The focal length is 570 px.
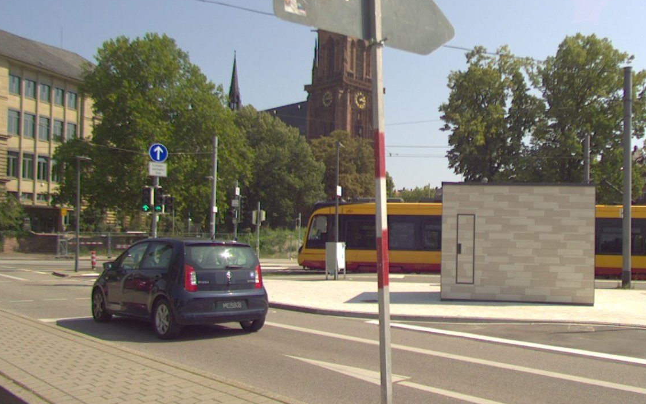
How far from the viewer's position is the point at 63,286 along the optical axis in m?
20.6

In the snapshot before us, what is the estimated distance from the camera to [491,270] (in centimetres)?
1343

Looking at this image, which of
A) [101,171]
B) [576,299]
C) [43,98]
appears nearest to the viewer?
[576,299]

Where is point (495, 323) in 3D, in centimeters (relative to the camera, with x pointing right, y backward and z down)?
(321, -1027, 221)

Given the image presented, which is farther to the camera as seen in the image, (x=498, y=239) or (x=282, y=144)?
(x=282, y=144)

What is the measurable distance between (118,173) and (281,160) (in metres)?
16.2

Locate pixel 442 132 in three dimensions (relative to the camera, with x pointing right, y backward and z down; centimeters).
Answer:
(1232, -5799, -695)

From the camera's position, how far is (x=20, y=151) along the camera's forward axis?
6701cm

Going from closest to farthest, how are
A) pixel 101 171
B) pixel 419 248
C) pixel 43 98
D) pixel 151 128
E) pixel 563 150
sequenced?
pixel 419 248 < pixel 563 150 < pixel 151 128 < pixel 101 171 < pixel 43 98

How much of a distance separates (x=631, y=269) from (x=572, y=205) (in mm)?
6081

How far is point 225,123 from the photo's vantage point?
193 ft

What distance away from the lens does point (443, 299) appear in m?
14.9

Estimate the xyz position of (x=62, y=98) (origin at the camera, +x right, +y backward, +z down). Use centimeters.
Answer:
(-3031, -7264, -1176)

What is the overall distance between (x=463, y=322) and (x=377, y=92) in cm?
841

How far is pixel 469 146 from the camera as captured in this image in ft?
182

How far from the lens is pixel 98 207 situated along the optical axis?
6334cm

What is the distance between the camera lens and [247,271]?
8.20 m

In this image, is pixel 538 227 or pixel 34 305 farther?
pixel 34 305

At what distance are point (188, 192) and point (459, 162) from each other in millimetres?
26139

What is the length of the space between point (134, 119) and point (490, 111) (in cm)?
3235

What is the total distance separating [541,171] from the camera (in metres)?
48.5

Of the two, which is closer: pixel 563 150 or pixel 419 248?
pixel 419 248

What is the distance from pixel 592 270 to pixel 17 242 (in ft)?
168
